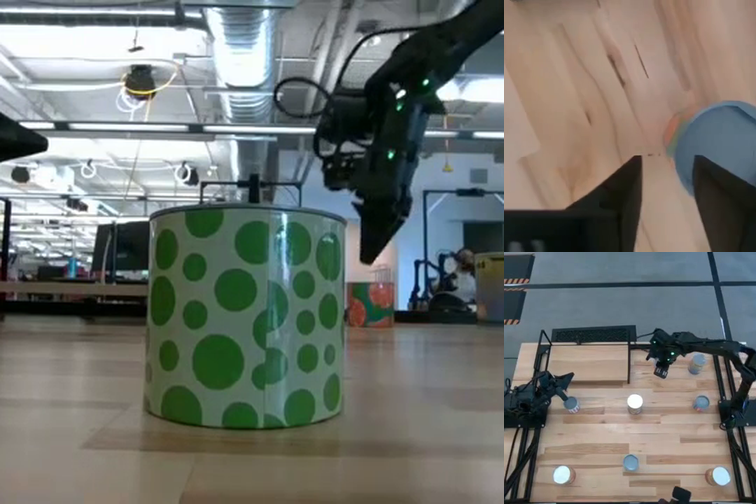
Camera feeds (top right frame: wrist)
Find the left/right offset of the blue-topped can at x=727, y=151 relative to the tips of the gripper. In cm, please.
3.8 centimetres right to line up with the blue-topped can at x=727, y=151.
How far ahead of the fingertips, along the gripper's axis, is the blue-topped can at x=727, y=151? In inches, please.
Around 1.1 inches to go.
